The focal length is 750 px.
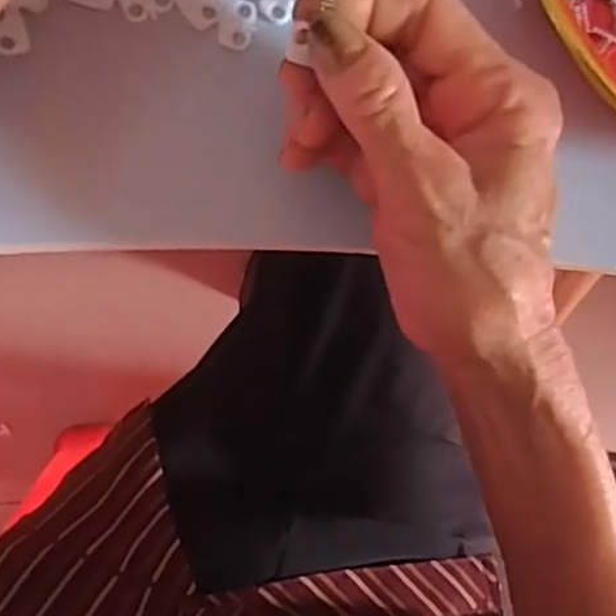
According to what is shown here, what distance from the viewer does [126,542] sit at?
0.388 meters

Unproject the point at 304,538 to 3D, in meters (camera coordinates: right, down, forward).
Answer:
(-0.002, 0.126, 0.397)

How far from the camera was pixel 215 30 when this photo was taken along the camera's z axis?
0.920ft

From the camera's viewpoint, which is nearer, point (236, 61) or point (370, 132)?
point (370, 132)

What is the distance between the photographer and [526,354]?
0.228m

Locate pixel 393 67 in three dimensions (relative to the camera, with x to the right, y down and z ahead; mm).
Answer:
(25, -68, 218)

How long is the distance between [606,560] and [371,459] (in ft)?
0.569

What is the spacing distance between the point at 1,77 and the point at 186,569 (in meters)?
0.242

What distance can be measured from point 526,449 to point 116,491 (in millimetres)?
248

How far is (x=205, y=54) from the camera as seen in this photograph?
0.922ft

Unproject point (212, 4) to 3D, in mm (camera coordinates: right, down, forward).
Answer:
(-33, -108, 280)

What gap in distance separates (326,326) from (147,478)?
0.131 metres

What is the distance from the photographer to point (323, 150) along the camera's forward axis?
0.245 metres

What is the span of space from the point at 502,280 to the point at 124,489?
27.4 centimetres

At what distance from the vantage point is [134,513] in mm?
400

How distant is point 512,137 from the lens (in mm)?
223

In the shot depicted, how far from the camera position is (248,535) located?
1.298 ft

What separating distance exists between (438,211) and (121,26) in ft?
0.464

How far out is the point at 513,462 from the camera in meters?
0.254
